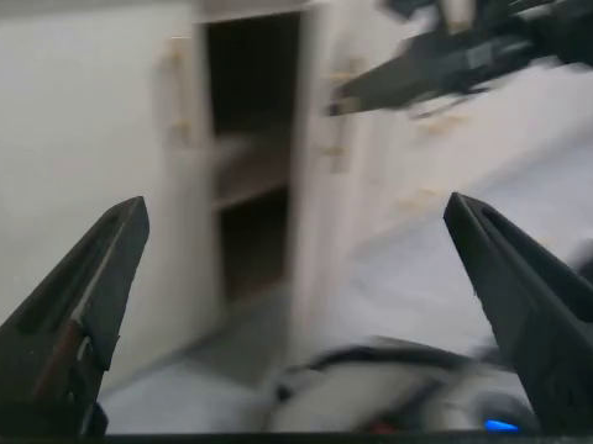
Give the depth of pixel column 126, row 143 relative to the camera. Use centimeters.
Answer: ~43.9 cm.
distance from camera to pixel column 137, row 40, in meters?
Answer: ~0.392 m.
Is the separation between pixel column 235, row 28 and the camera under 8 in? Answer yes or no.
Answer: No.
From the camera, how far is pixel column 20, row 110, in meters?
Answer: ~0.353 m.
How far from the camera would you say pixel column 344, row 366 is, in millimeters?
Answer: ~645 mm.
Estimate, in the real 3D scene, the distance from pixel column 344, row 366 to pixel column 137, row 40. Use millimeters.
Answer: ~539 mm.
